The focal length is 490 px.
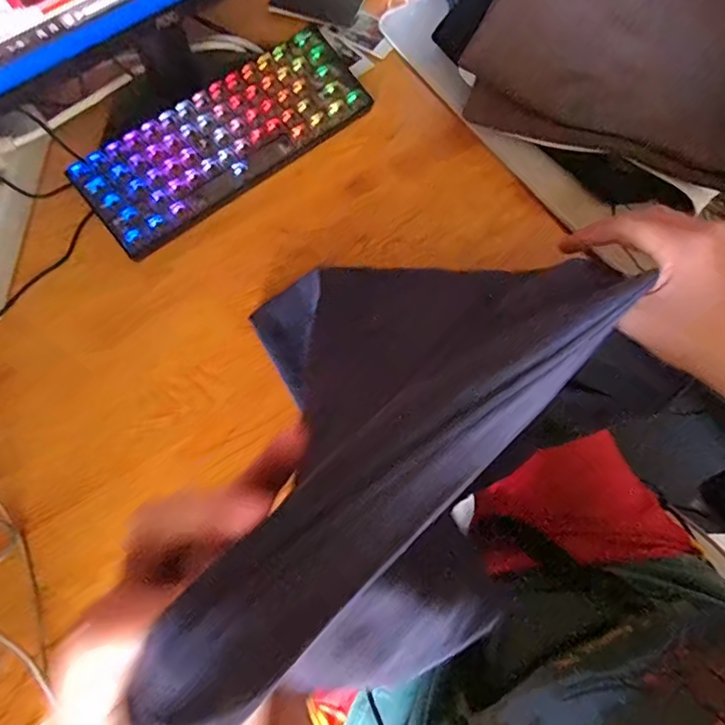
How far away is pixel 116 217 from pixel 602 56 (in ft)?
1.562

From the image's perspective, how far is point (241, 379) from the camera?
415 millimetres

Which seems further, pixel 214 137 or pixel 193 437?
pixel 214 137

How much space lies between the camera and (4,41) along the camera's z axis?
358 millimetres

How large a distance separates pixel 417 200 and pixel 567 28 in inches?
8.16

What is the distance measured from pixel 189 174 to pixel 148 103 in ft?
0.374

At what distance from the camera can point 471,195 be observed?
19.22 inches

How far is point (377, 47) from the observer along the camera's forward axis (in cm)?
55.6

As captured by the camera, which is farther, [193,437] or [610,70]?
[610,70]

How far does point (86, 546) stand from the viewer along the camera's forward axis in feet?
1.233

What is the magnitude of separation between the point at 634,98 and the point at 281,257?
35.5 centimetres

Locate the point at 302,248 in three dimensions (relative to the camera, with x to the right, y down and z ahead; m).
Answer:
(-0.056, -0.107, 0.457)

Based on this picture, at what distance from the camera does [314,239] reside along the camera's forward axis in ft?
1.514

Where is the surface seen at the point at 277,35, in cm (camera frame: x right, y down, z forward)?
(-10.2, -39.3, 58.5)

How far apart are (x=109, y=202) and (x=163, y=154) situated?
0.070 meters

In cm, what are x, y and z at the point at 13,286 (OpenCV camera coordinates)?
(-32.5, -7.1, 45.3)

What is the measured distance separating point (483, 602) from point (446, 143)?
46.0cm

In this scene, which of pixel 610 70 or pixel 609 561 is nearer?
pixel 610 70

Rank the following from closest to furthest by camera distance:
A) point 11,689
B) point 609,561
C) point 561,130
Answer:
point 11,689 → point 561,130 → point 609,561

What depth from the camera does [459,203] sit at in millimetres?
485

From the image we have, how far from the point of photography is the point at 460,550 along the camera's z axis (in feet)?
1.643

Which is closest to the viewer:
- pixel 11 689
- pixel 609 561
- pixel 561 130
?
pixel 11 689

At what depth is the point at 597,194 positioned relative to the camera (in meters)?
0.476
